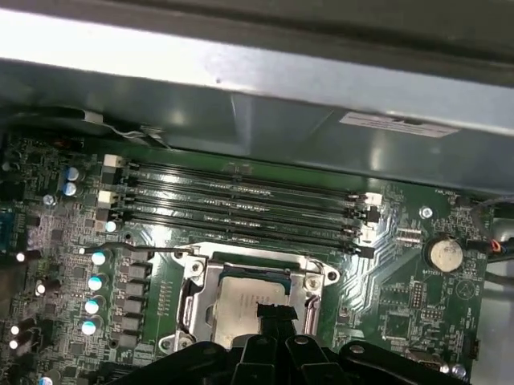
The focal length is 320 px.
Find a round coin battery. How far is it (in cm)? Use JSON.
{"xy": [445, 255], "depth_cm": 19.3}
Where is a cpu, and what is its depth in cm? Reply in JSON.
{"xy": [241, 299], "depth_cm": 18.8}
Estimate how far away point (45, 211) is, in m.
0.195
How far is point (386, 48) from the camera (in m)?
0.045
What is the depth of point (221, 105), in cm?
11.0
